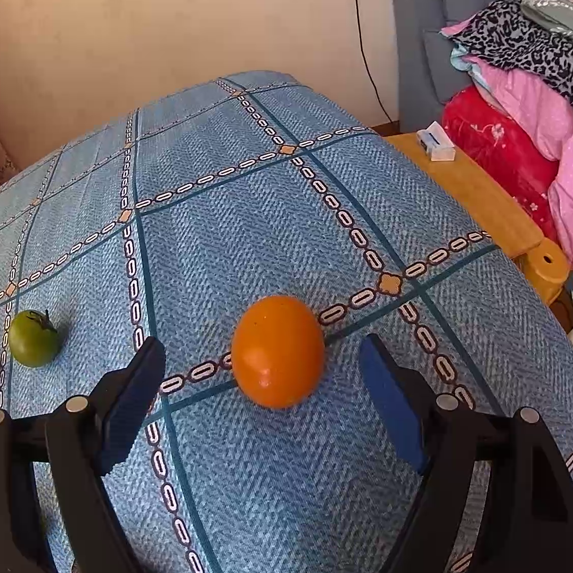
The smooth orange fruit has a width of 3 centimeters.
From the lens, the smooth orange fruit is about 10 centimeters away.
